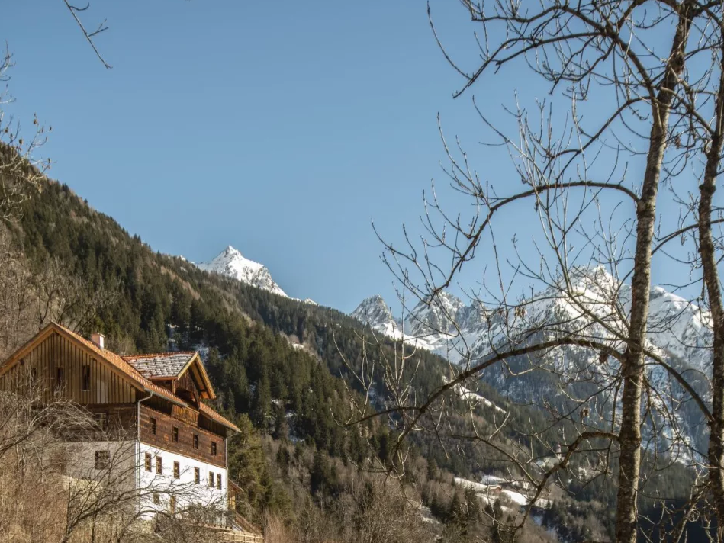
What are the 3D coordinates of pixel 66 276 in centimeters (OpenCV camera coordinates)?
(-2378, 56, 5974)

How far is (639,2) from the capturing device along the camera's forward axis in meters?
3.87

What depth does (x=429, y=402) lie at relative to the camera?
3.98 m

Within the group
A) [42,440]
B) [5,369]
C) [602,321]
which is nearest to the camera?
[602,321]

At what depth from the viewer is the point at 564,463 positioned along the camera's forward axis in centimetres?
420

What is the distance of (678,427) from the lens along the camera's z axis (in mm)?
4094

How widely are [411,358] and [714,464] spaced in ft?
5.43

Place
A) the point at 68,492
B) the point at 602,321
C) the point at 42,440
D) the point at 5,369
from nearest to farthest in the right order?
the point at 602,321, the point at 68,492, the point at 42,440, the point at 5,369

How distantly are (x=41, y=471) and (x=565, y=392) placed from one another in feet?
37.8

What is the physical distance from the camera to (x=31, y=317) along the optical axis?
44.5 m

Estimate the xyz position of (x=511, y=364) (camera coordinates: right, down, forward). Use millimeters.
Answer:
(881, 552, 4267)

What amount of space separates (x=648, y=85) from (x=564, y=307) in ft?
3.95

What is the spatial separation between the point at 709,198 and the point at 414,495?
201 inches

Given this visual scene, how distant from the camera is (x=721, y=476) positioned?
318cm

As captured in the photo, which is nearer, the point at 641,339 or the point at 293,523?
the point at 641,339

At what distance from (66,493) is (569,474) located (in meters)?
9.95

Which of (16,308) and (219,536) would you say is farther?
(16,308)

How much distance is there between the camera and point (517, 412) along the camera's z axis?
4629mm

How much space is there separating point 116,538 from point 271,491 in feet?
137

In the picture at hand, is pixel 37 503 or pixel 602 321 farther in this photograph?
pixel 37 503

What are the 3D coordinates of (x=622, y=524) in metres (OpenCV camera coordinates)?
(1.65, 1.60, 4.49)

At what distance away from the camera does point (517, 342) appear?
4020 millimetres

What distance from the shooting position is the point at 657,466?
15.2 feet
